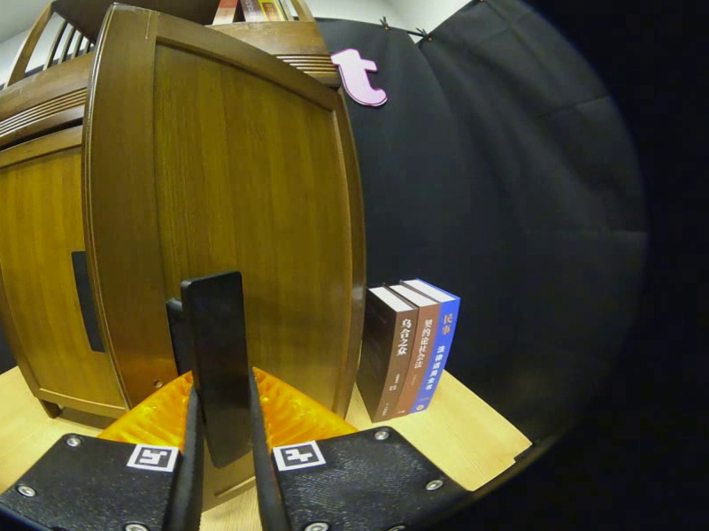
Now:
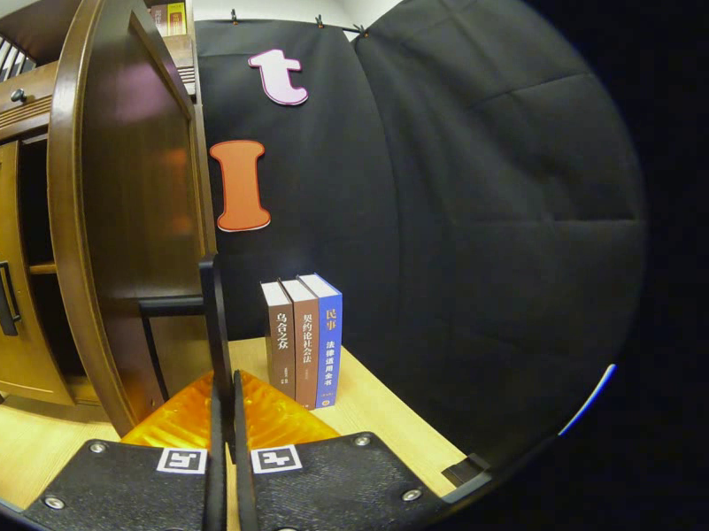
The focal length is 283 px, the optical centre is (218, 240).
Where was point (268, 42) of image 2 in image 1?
[342, 42]
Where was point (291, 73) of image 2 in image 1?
[369, 73]
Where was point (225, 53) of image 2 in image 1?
hidden
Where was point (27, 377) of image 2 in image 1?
[108, 392]
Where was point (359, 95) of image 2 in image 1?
[433, 99]
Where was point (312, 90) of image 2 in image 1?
[390, 92]
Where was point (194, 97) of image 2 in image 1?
[332, 84]
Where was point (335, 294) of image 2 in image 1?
[453, 299]
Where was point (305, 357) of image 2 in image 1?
[417, 363]
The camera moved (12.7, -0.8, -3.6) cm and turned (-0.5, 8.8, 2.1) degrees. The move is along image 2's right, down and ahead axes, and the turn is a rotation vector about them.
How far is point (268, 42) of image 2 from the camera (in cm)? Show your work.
Same point in image 1: (342, 42)
Lens distortion: too large to triangulate
Estimated depth ≈ 81.7 cm
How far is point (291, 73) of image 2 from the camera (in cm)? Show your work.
Same point in image 1: (369, 73)
Lens distortion: too large to triangulate
Estimated depth ≈ 81.9 cm
